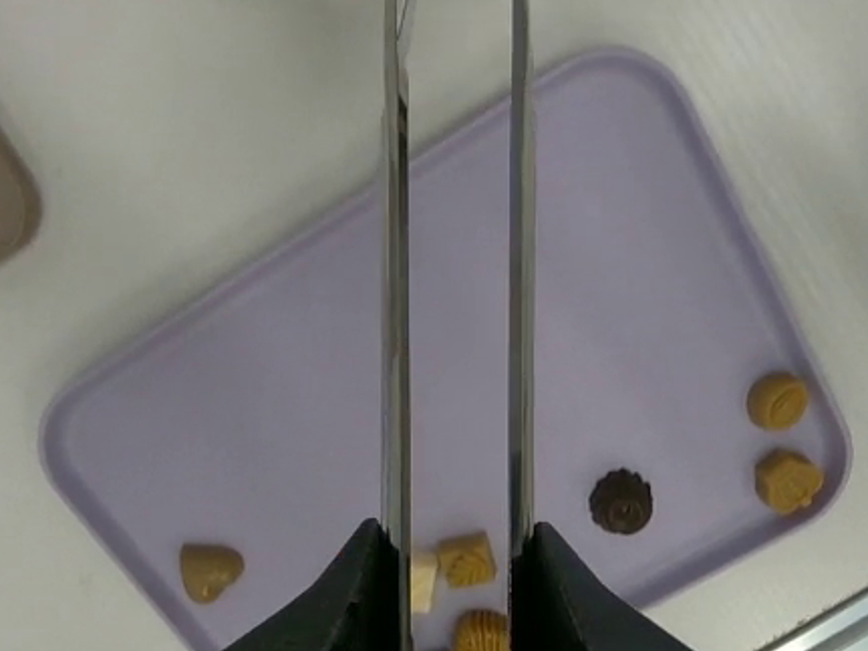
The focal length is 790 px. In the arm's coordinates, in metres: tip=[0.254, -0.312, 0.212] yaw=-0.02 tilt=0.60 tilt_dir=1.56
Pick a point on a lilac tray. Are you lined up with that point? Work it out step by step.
Lilac tray: pixel (224, 430)
Going straight down, the gripper lands at: (461, 362)
Offset right in the image: about -0.103 m
Offset up in the image: about -0.030 m
Image right, in the arm's axes = (cos(yaw), sin(yaw)) = (cos(-0.02), sin(-0.02)) = (1.000, -0.020)
Image up, in the arm's axes = (-sin(yaw), cos(yaw)) = (0.020, 1.000)
Move = offset right * image right + offset up * image up = -0.103 * (1.000, -0.020) + (-0.030) * (0.020, 1.000) = (-0.104, -0.028) m
Goal = tip + move = (0.254, -0.312) + (-0.104, -0.028) = (0.150, -0.340) m
Length of the move = sqrt((-0.104)^2 + (-0.028)^2) = 0.108 m
Lined up (within 0.02 m)? 0.108 >= 0.02, so no
